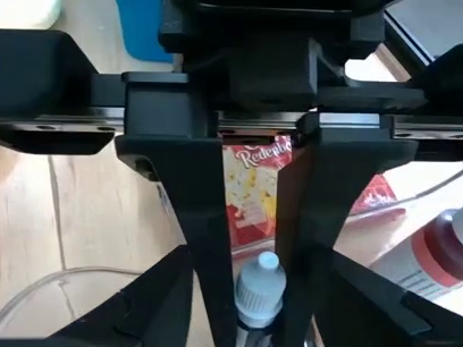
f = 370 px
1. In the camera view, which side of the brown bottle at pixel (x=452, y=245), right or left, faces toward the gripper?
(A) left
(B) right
(A) left
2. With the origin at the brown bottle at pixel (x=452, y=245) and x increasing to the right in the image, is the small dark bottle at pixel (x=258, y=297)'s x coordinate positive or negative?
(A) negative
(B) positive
(A) negative
